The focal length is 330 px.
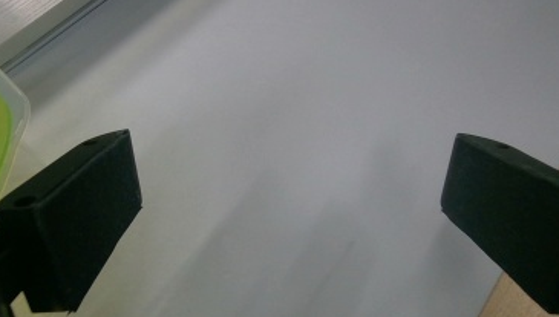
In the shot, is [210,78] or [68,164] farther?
[210,78]

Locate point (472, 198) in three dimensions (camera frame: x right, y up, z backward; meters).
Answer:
(0.048, -0.010, -0.085)

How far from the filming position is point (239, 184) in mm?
140

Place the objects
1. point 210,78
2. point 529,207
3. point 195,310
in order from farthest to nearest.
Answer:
1. point 210,78
2. point 195,310
3. point 529,207

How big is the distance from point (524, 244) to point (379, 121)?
86 mm

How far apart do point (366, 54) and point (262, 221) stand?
0.099 metres

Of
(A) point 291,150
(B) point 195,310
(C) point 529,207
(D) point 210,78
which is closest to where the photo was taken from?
(C) point 529,207

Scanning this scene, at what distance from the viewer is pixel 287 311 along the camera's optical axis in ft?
0.382

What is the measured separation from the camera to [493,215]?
0.257 feet

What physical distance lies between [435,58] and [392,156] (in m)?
0.059

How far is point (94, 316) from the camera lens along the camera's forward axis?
121 mm

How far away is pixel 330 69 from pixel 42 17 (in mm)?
166

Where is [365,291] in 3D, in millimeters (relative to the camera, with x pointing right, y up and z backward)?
(30, -47, -118)

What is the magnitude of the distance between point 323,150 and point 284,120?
0.024 m

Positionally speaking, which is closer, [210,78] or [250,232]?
[250,232]

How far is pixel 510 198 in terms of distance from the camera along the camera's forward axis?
7.4cm

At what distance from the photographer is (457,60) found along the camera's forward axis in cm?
16.1

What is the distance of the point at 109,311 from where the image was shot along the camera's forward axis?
121 millimetres

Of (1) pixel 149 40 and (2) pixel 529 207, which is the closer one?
(2) pixel 529 207

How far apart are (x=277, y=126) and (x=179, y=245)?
6.6 centimetres

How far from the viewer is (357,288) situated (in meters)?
0.118

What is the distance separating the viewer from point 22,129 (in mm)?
164

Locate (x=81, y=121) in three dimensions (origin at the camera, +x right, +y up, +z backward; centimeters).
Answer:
(-10.0, 1.9, -16.3)
